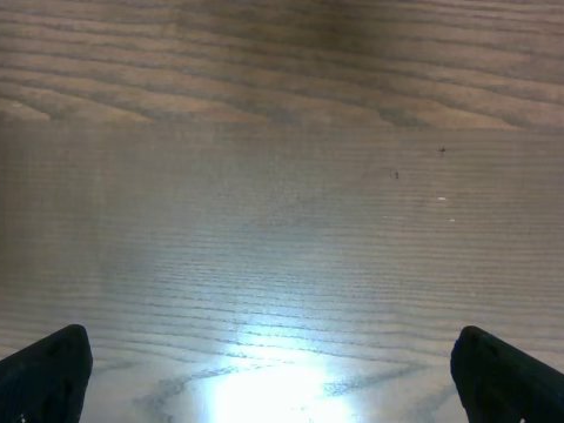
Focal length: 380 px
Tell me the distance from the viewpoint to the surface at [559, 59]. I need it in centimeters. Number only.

28.5

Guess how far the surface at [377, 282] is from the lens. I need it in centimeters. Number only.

28.7

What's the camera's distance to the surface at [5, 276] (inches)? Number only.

10.8

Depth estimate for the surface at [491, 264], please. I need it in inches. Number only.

11.5

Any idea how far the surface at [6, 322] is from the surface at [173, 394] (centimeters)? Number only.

13.6

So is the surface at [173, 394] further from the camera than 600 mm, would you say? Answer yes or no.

No.

